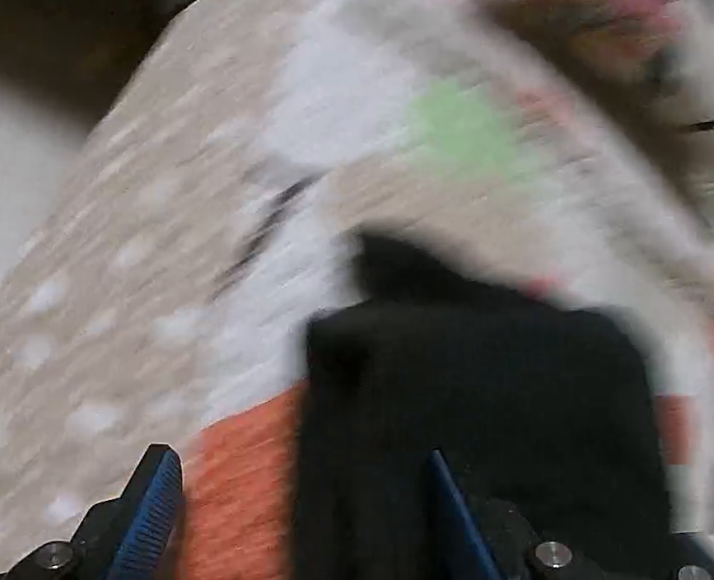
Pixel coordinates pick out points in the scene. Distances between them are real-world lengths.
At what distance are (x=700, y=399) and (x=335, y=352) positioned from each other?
362 millimetres

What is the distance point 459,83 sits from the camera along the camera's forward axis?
285mm

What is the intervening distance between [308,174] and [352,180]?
0.062 ft

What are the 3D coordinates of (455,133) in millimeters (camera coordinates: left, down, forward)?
(-53, -84, 259)

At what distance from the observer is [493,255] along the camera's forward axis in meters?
0.234

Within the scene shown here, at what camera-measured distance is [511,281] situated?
0.765 feet

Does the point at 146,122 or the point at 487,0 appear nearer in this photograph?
the point at 146,122

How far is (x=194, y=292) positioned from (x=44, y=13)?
67.5 centimetres

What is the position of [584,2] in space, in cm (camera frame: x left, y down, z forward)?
(-17.9, -22.1, 31.6)

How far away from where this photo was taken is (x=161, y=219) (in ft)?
0.576

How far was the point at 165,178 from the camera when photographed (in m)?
0.185

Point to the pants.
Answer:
(480,426)

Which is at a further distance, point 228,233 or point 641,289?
point 641,289

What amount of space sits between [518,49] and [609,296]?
0.675 feet

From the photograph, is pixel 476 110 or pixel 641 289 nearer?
pixel 476 110

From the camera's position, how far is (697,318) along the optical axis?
392mm

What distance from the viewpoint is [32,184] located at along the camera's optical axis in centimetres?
46.8

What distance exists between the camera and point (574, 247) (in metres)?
0.293
